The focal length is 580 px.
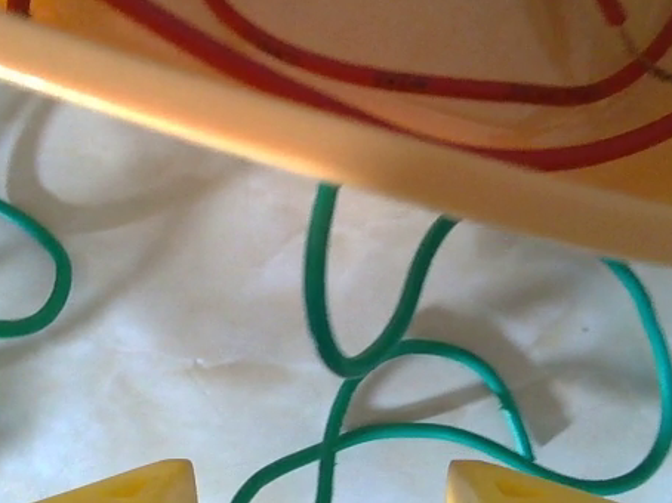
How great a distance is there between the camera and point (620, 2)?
0.379 ft

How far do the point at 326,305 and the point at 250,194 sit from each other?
0.027m

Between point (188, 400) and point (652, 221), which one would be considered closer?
point (652, 221)

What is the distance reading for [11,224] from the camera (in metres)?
0.117

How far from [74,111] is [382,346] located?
7.9 centimetres

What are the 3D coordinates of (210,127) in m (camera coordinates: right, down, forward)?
(-0.011, -0.011, 0.052)

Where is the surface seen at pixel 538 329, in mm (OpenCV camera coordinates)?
(42, 16, 121)

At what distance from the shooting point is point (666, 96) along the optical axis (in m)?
0.113

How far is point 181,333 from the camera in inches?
4.66

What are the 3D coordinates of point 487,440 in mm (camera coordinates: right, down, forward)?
(31, 39, 120)

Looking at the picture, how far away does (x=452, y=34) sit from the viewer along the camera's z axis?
116 mm

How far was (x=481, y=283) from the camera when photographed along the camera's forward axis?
0.395ft

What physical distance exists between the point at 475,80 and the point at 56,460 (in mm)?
115

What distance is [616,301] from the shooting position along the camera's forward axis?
0.121 meters

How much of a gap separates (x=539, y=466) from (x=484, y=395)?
19mm

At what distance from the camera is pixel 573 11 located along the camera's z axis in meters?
0.116

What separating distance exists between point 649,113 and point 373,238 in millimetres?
57

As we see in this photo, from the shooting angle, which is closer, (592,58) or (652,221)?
(652,221)

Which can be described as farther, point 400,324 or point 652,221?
point 400,324

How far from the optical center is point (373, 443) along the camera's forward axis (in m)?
0.120

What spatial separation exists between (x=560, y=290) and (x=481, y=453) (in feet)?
0.123
